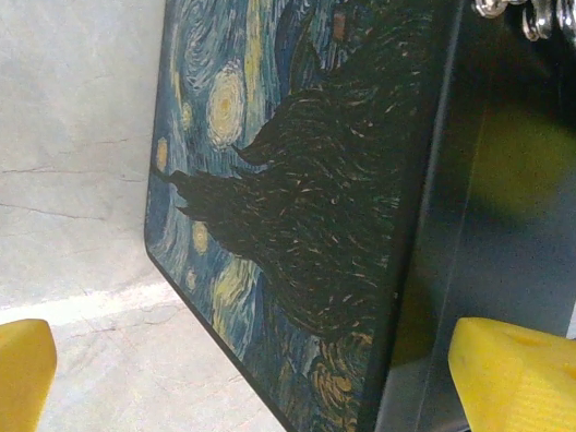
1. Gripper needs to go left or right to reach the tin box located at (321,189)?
right
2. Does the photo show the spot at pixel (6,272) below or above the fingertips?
above
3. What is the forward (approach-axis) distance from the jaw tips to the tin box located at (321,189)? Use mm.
26
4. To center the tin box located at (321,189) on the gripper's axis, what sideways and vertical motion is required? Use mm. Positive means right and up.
[17, 23]
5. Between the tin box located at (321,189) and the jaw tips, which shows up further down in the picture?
the jaw tips
